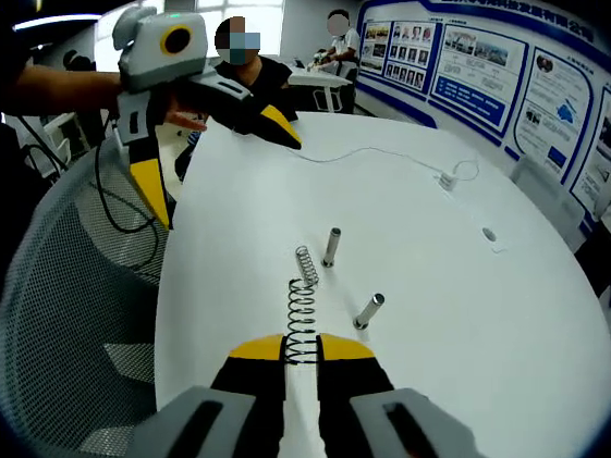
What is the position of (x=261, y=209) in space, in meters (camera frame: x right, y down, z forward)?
(-0.069, -0.031, 0.357)

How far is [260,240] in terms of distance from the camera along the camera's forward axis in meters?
0.31

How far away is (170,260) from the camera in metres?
0.27

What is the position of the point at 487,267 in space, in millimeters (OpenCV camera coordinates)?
(325, 68, 311)

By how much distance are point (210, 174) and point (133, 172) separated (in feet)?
1.04

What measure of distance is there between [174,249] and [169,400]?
0.20 metres

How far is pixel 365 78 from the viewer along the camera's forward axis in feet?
11.67

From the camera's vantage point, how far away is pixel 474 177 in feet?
1.92

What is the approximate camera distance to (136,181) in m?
0.12

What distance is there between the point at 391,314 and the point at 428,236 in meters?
0.18

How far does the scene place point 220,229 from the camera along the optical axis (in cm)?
31.6

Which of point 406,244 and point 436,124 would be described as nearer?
point 406,244

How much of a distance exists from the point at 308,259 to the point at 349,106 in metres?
2.64

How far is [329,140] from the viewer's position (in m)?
0.59

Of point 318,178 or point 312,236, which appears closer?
point 312,236

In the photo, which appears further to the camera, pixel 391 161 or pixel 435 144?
pixel 435 144

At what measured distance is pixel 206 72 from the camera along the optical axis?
16.5 centimetres

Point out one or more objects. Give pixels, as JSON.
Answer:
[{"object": "mesh chair", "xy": [72, 319]}]
